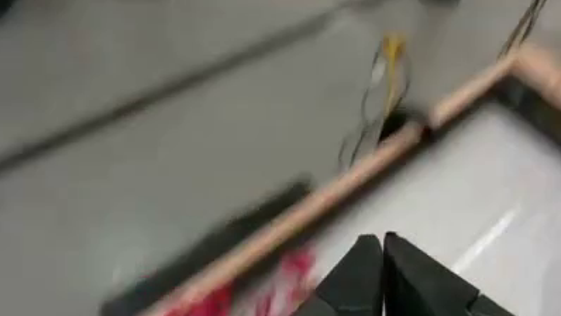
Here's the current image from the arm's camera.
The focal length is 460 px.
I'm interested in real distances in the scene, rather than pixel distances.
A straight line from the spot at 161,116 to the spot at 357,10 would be 111 cm long.
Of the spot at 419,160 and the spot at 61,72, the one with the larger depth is the spot at 61,72.
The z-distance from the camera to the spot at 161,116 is 175 cm.
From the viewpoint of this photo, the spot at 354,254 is 9 cm away.
